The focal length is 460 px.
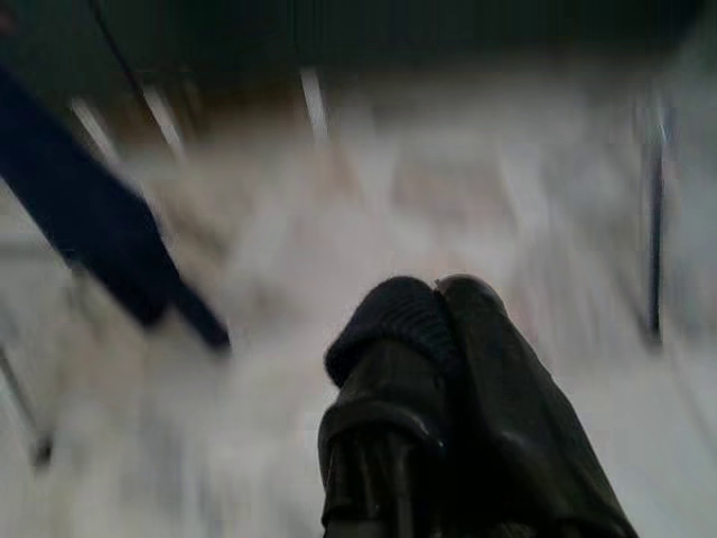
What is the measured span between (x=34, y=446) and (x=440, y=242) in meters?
0.874

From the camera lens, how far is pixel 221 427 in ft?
2.655

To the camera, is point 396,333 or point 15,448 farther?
point 15,448

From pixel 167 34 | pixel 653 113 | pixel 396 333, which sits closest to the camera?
pixel 396 333

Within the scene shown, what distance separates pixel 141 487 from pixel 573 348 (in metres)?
0.810

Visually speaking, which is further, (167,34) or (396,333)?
(167,34)

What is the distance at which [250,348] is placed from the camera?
88.8 cm

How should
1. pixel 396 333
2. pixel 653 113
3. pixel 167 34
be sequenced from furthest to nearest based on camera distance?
pixel 167 34 > pixel 653 113 > pixel 396 333

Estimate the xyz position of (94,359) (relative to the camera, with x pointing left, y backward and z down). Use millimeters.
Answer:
(521, -889, 187)

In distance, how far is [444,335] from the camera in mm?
66

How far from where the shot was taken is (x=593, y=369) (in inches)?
32.50

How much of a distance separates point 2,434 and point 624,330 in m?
1.173

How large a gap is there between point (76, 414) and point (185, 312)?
0.313 meters

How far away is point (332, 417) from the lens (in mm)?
66

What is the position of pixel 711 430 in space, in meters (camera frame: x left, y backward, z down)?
(-0.599, -0.766, 0.282)

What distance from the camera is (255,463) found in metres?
0.776

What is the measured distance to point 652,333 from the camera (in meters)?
0.859

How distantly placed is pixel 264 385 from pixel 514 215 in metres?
0.669

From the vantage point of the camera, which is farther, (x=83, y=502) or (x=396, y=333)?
(x=83, y=502)

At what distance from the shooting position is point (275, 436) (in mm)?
797

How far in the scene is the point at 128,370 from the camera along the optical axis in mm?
874

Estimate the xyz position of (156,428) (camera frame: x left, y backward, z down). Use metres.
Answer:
(0.366, -0.814, 0.296)

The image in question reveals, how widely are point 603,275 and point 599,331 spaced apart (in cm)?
13.7
